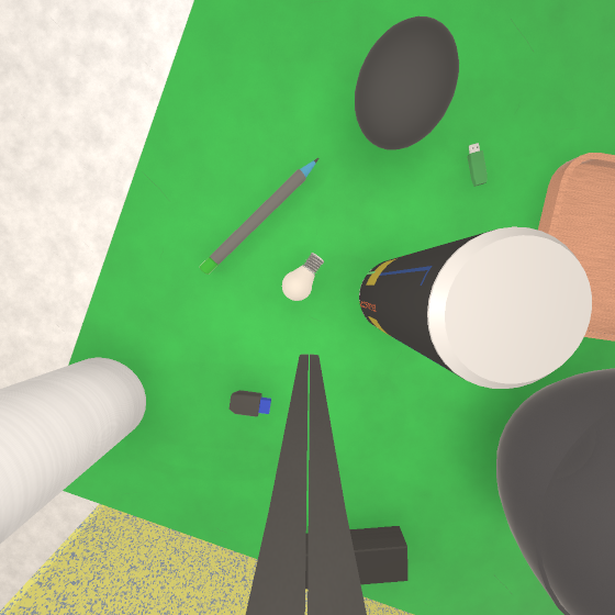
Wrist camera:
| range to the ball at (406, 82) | 5.3 inches. |
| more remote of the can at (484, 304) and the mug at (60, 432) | The mug. |
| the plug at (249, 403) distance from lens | 8.1 inches. |
